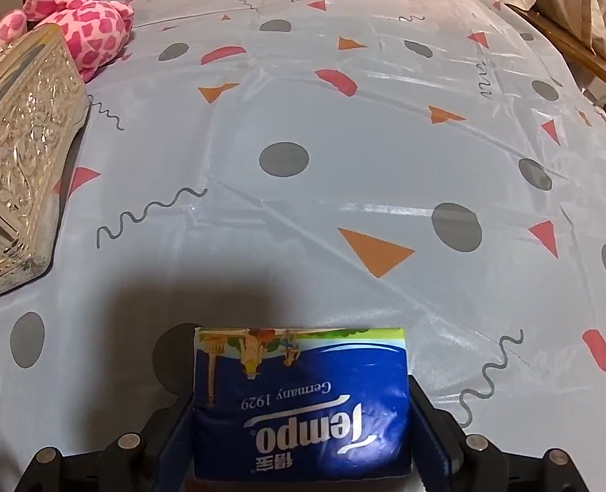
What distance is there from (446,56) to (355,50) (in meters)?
0.097

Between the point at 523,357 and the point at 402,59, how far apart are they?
0.817 ft

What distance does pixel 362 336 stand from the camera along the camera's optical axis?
98 millimetres

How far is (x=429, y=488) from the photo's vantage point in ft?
0.208

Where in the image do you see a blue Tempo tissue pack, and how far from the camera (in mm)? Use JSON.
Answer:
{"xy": [303, 407], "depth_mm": 84}

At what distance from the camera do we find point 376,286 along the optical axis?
0.435 ft

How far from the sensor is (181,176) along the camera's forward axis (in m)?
0.162

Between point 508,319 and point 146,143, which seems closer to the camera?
point 508,319

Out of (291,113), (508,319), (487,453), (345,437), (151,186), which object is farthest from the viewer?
(291,113)

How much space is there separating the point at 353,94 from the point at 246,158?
95 mm

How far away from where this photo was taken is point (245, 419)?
0.268 ft

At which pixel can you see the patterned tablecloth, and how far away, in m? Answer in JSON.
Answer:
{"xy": [359, 144], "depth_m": 0.175}

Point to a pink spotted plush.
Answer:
(76,24)

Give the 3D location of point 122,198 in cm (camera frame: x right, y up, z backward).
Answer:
(-10.2, 3.1, -15.5)

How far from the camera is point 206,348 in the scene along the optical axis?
0.312ft

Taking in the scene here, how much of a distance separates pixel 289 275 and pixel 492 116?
0.213 meters

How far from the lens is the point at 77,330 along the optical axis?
11.7 centimetres

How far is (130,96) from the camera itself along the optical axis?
20.6 centimetres

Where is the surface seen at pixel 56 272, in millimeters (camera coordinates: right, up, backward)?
(-136, -8, -132)

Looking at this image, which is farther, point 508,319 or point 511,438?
point 508,319
